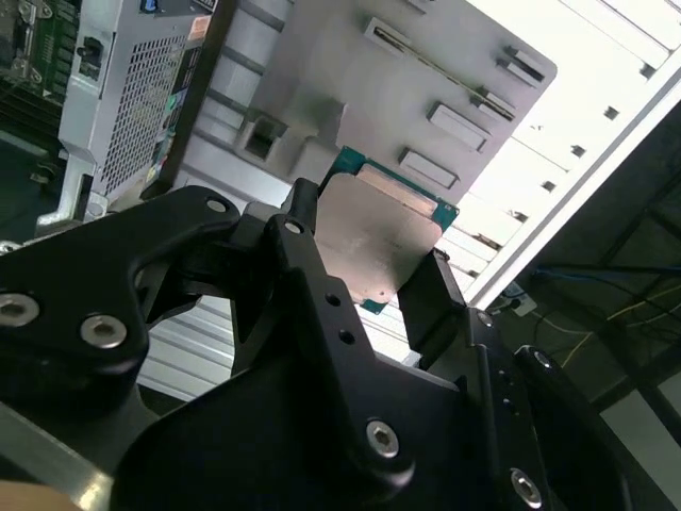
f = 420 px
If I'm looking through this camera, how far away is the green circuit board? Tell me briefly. 13.5in or so.
